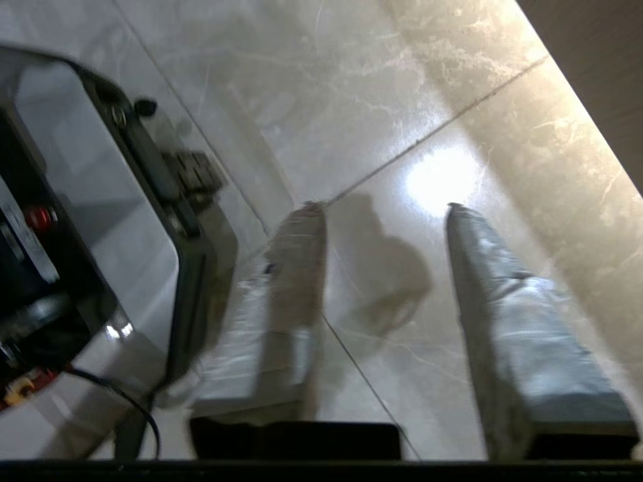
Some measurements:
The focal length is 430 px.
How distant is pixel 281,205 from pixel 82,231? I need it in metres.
I get 0.278 m.

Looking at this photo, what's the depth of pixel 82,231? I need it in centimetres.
Roughly 46.9 cm from the viewpoint.

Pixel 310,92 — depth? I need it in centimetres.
The camera is 63.7 cm from pixel 310,92.

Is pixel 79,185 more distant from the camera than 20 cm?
yes

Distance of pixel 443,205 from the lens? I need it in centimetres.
Somewhere near 62.5 cm.

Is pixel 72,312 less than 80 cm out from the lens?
yes

